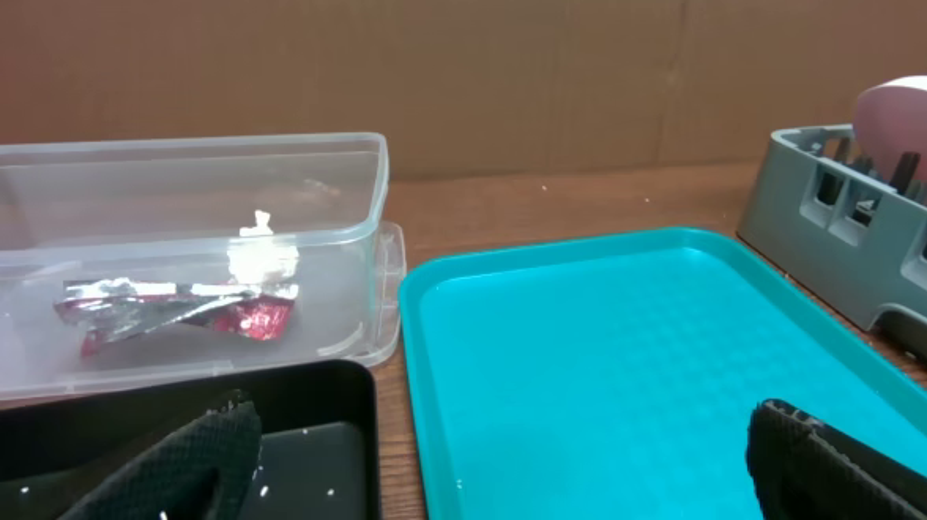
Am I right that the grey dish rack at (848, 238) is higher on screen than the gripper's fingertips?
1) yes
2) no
1
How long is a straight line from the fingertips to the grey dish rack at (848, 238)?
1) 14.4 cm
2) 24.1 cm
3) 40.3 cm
3
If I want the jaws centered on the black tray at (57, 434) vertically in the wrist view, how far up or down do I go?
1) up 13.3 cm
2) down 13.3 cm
2
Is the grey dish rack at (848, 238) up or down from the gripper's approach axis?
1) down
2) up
1
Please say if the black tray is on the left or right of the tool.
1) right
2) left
2
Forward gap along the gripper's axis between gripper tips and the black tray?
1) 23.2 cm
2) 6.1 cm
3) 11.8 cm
3
